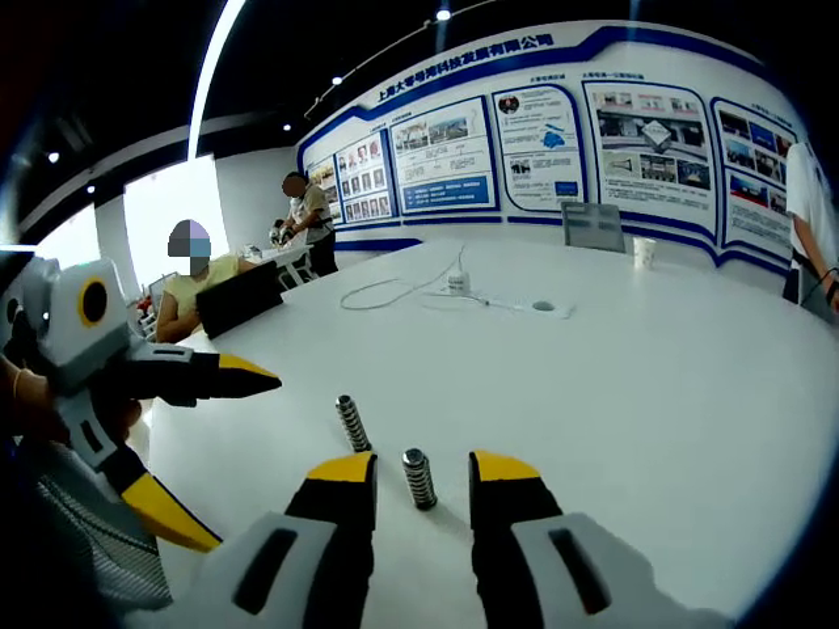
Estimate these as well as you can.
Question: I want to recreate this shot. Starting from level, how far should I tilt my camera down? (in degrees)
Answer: 23

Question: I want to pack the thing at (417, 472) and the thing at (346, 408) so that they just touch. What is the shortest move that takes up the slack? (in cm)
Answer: 7

